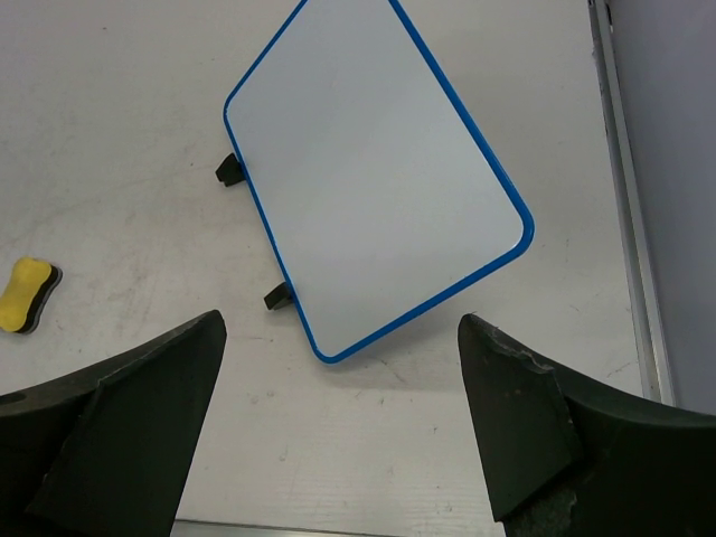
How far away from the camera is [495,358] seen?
115mm

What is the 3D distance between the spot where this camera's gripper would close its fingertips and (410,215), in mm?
192

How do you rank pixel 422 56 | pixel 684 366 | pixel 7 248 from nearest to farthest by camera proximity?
pixel 422 56, pixel 684 366, pixel 7 248

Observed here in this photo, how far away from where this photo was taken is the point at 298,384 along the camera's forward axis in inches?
15.58

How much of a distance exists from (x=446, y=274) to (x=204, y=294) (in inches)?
9.59

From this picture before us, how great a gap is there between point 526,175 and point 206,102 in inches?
14.21

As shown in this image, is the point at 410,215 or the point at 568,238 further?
the point at 568,238

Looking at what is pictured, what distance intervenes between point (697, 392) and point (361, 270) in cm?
31.0

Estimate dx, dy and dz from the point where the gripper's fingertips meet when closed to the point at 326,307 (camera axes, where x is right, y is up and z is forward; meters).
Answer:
(-0.021, -0.011, 0.224)

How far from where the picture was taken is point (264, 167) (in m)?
0.422

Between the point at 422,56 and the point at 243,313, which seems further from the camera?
the point at 243,313

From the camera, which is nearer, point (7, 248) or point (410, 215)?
point (410, 215)

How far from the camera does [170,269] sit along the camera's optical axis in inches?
17.14

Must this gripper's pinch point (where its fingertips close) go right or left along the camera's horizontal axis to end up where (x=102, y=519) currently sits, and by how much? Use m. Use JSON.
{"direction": "left", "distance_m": 0.042}

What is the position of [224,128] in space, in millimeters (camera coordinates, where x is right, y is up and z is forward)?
(-149, 163, 484)

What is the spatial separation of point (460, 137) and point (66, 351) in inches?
15.89

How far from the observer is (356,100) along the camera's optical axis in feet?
1.167

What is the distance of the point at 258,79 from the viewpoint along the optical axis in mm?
429

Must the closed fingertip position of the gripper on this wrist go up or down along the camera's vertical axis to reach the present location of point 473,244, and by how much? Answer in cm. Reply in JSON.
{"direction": "up", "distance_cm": 3.7}

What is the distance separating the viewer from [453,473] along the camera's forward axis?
14.46 inches

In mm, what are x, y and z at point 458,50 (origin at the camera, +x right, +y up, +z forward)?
(115, 258, 501)

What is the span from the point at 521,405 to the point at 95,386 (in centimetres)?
8.8

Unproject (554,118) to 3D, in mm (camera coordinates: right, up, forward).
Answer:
(211, 169, 469)

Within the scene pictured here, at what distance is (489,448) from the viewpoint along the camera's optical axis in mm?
119

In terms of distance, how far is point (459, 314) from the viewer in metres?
0.409

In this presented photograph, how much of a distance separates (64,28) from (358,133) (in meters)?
0.451

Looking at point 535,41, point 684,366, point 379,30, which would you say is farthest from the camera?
point 535,41
